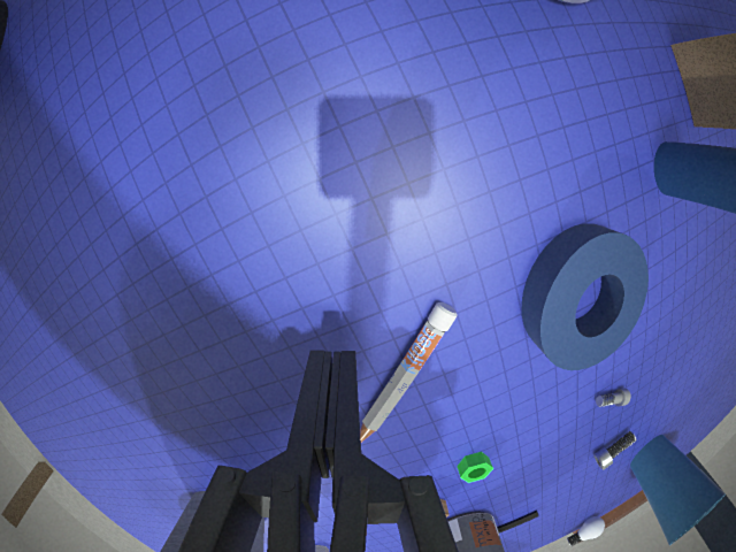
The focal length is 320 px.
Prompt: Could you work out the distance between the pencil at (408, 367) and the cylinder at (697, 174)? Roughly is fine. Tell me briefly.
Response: About 170 mm, straight-line.

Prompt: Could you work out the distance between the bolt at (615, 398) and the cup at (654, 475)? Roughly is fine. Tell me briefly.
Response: About 155 mm, straight-line.

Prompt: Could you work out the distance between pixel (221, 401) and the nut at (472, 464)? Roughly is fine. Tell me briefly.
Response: About 153 mm, straight-line.

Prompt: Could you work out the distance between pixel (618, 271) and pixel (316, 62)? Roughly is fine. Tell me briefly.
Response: About 155 mm, straight-line.

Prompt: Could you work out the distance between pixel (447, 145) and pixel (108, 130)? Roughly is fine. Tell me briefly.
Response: About 152 mm, straight-line.

